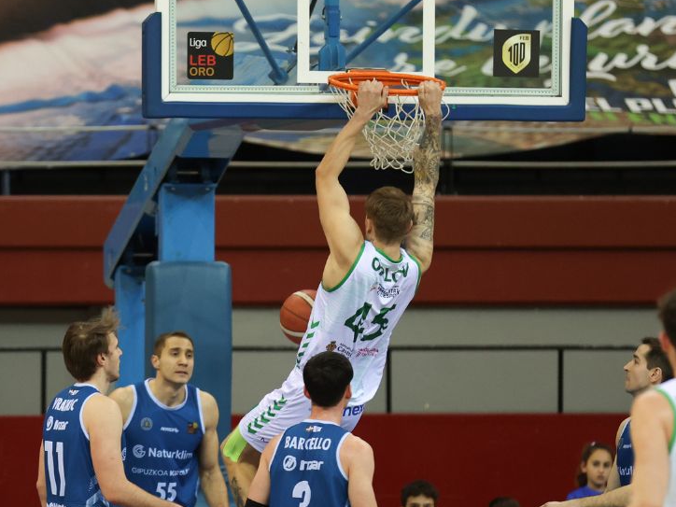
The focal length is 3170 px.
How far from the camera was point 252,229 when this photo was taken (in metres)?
27.4

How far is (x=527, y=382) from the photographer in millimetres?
27892

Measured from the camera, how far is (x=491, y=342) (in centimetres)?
2798

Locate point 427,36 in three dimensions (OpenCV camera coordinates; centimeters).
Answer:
(45, -109, 1599)

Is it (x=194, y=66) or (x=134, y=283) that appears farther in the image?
(x=134, y=283)

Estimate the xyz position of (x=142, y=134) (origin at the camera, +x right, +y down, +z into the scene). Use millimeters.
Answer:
(-1705, -1033, 27669)

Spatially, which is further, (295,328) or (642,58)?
(642,58)

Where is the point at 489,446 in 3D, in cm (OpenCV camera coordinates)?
(120, 153, 2509)

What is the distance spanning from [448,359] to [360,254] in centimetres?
1354

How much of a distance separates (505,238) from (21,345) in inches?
175

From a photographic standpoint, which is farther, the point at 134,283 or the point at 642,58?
the point at 642,58

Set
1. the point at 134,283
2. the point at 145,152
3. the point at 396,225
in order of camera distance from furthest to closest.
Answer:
1. the point at 145,152
2. the point at 134,283
3. the point at 396,225

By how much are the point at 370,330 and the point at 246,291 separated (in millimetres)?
12705

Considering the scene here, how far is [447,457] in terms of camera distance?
25043mm

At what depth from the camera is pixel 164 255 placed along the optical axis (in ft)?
60.0

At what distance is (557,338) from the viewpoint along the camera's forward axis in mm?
28061

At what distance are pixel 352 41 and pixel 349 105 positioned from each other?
109 cm

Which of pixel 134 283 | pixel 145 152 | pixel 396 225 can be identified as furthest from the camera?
pixel 145 152

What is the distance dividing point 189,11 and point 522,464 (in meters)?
9.97

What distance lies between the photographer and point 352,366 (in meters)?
14.5

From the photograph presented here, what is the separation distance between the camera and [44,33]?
2802 cm

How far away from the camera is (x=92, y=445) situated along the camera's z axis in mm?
14552

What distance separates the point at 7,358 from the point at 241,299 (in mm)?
2204
